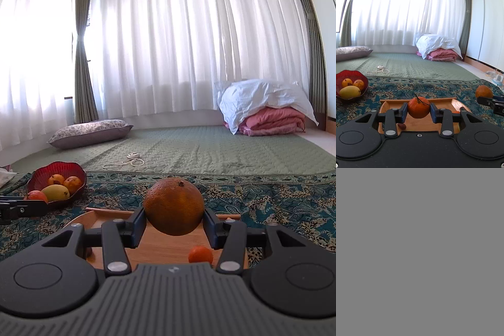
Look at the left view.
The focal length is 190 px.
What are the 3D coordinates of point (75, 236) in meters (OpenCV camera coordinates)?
(-0.041, 0.030, 0.074)

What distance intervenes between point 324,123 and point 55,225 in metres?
1.902

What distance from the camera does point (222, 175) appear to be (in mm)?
640

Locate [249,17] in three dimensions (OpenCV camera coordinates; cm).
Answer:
(70.3, -132.3, 119.8)

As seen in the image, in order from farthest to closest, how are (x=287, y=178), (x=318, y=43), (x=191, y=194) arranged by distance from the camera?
(x=318, y=43), (x=287, y=178), (x=191, y=194)

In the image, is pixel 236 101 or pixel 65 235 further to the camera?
pixel 236 101

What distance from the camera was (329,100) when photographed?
108.2cm

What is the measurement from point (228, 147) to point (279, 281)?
100.5 centimetres

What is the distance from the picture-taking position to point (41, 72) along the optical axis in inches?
47.89

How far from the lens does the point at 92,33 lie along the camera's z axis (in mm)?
1450

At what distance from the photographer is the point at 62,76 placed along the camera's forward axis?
4.896 feet

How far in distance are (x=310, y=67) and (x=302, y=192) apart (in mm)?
1477

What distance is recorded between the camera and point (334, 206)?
368 mm

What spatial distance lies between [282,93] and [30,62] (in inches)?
76.80

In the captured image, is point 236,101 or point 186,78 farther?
point 186,78

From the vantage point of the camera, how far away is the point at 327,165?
2.016 ft

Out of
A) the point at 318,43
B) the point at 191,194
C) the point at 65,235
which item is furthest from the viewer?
the point at 318,43

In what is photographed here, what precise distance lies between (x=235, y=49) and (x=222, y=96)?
0.457 meters

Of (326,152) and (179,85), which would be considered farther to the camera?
(179,85)

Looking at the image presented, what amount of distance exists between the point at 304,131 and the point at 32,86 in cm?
216.2

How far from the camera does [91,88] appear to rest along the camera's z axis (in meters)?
1.625

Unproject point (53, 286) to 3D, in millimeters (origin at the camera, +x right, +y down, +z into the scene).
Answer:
(-35, 36, 43)

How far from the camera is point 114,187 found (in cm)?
61.1
